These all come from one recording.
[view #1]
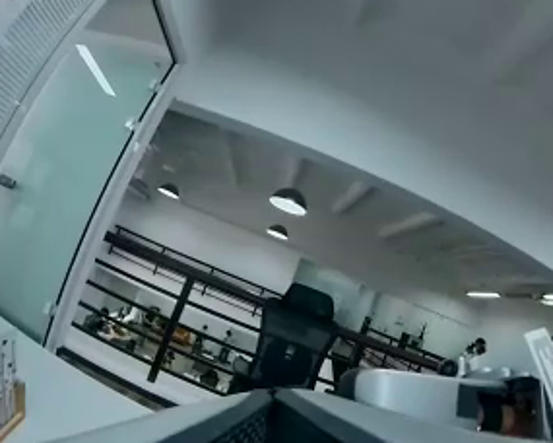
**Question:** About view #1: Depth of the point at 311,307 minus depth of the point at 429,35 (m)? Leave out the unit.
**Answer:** -0.53

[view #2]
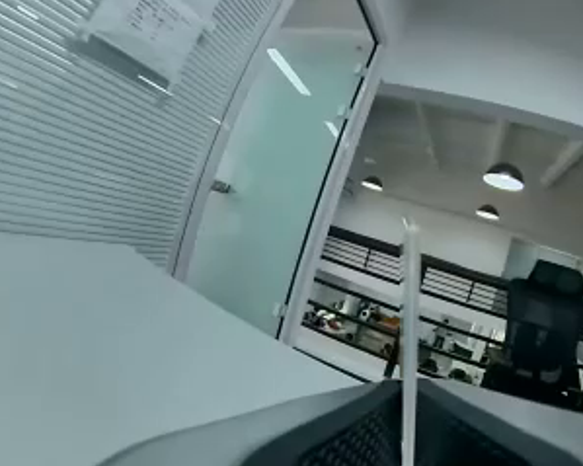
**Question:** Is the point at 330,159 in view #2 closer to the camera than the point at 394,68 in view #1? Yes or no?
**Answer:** Yes.

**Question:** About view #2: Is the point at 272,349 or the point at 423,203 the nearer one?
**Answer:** point at 272,349

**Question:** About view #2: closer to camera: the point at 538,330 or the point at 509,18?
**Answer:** point at 538,330

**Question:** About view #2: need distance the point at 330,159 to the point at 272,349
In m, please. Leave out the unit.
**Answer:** 1.61

